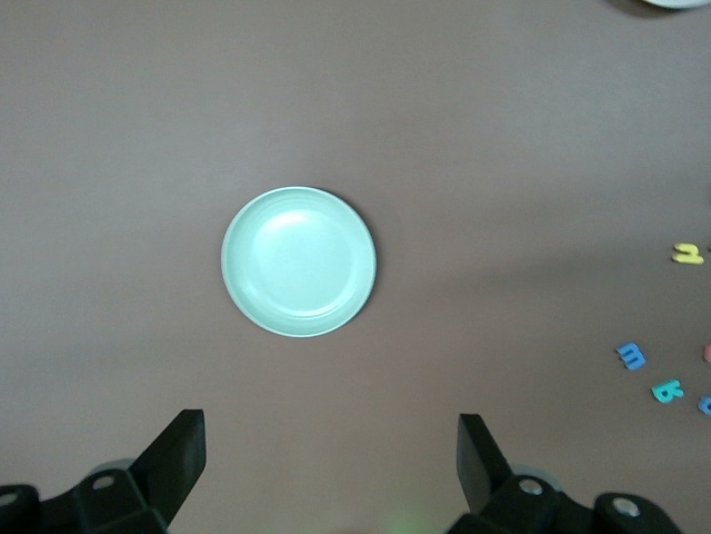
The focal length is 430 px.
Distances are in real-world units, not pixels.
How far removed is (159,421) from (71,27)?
54.2 cm

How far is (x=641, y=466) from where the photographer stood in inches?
24.94

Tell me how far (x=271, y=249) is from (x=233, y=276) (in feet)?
0.20

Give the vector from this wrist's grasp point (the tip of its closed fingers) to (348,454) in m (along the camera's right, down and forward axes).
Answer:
(-0.006, 0.211, 0.480)

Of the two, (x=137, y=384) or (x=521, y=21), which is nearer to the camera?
(x=521, y=21)

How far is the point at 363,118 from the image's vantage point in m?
0.55

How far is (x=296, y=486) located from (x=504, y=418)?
332mm

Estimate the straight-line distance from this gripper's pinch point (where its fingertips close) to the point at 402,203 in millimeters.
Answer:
434

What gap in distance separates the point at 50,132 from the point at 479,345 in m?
0.64

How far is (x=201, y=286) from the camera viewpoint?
1.957 feet

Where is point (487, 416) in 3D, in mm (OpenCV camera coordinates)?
(186, 210, 624)

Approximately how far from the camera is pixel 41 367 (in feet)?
2.06

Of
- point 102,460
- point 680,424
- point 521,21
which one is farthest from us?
point 102,460

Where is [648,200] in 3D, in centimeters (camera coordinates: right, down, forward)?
(37.6, -9.2, 55.5)

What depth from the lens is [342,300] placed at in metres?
0.58

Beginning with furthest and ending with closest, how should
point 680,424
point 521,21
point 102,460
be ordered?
point 102,460 → point 680,424 → point 521,21

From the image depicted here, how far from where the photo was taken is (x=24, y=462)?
0.66 m

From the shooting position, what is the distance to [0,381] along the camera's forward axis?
635 mm

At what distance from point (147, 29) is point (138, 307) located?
14.27 inches

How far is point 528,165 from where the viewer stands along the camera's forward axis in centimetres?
55.0

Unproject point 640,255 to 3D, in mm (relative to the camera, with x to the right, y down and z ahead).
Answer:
(376, -22, 570)

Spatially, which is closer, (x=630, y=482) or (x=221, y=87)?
(x=221, y=87)

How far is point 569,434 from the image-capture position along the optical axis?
0.63m

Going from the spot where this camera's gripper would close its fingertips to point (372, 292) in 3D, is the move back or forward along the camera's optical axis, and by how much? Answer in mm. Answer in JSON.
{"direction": "forward", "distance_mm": 426}

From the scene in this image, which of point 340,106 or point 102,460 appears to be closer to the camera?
point 340,106

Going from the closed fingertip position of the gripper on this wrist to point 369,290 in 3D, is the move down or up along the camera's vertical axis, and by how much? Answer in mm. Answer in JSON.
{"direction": "up", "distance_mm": 37}

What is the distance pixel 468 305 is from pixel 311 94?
345 millimetres
